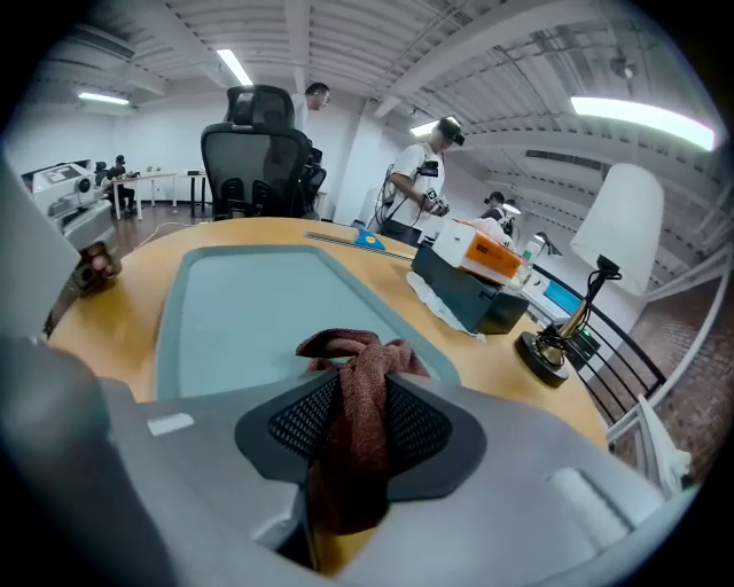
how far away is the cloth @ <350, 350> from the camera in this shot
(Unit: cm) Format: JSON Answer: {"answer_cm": 12.1}
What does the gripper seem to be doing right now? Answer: holding a brown cloth over the table
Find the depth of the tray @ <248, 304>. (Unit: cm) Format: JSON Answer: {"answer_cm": 17.7}
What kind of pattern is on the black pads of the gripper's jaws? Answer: a grid of small holes
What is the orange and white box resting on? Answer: a dark box
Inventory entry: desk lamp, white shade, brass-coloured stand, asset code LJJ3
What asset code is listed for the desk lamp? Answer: LJJ3
